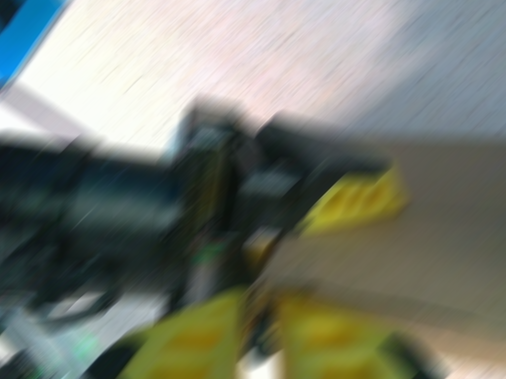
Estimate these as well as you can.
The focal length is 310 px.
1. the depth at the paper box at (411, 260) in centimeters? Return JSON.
{"result_cm": 9.6}
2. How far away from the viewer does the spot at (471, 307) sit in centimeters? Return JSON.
{"result_cm": 8.2}
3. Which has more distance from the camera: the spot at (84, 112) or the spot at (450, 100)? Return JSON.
{"result": "spot at (84, 112)"}
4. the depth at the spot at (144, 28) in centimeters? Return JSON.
{"result_cm": 32.1}
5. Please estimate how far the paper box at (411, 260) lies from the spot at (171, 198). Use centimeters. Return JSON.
{"result_cm": 7.8}
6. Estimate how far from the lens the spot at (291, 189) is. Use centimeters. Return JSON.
{"result_cm": 8.8}
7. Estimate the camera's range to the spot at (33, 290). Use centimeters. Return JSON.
{"result_cm": 9.0}
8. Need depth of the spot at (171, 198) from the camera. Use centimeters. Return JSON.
{"result_cm": 9.9}
